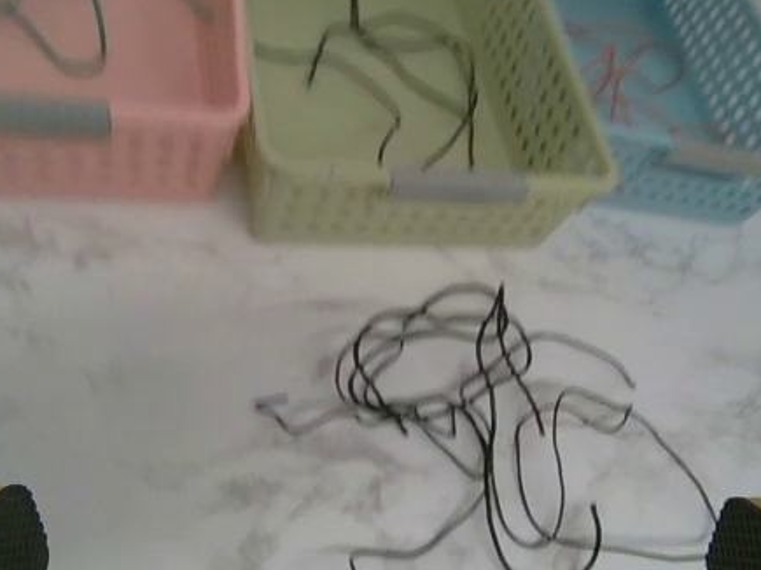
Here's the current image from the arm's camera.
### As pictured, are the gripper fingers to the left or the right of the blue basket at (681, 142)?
left

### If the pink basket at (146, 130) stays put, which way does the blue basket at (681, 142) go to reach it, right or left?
left

